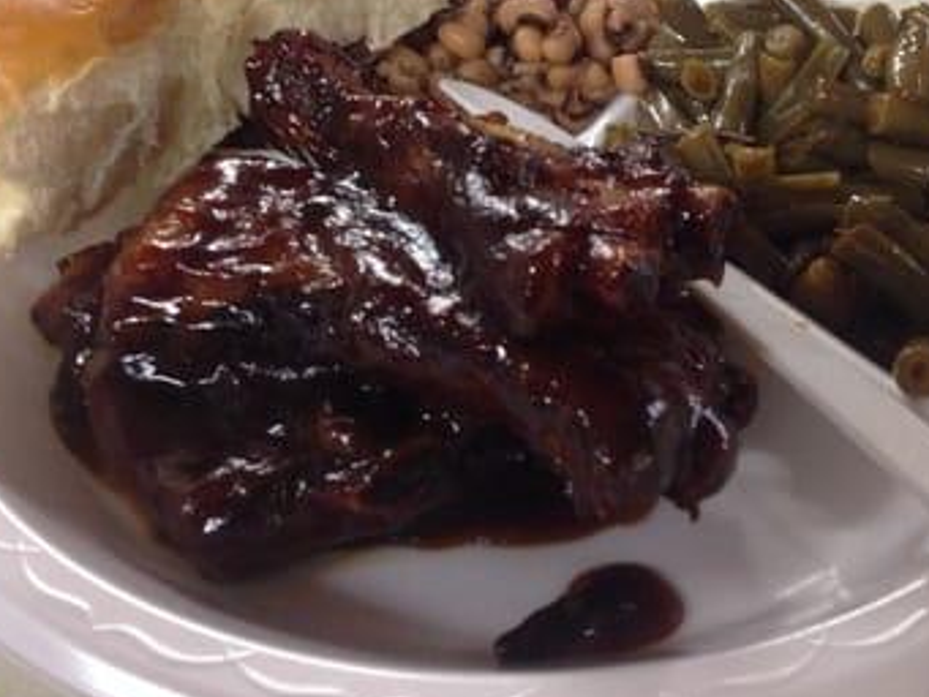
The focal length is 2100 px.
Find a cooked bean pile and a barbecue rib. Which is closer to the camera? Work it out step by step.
Cooked bean pile: pixel (894, 178), depth ≈ 38.8 cm
Barbecue rib: pixel (388, 341), depth ≈ 32.1 cm
Comparison: 32.1 < 38.8
Closer to the camera: barbecue rib
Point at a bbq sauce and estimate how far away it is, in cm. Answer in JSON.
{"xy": [595, 619], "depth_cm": 32.0}
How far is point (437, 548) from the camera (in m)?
0.33
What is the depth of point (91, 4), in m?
0.38
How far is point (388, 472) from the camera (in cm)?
32.1
